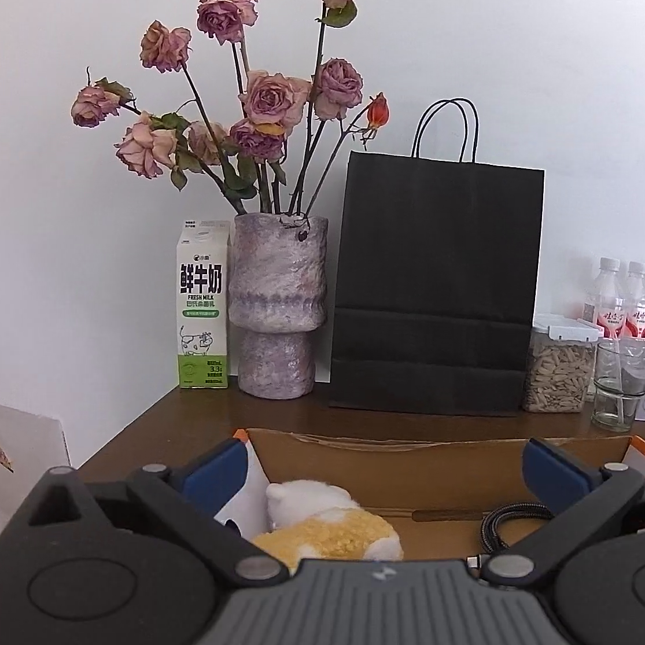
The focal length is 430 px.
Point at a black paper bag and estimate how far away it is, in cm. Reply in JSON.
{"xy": [435, 288], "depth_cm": 52.8}
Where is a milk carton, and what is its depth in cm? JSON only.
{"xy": [201, 246], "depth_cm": 52.7}
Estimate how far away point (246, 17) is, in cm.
33.5
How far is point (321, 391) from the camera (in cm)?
59.7
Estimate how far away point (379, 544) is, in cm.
21.3
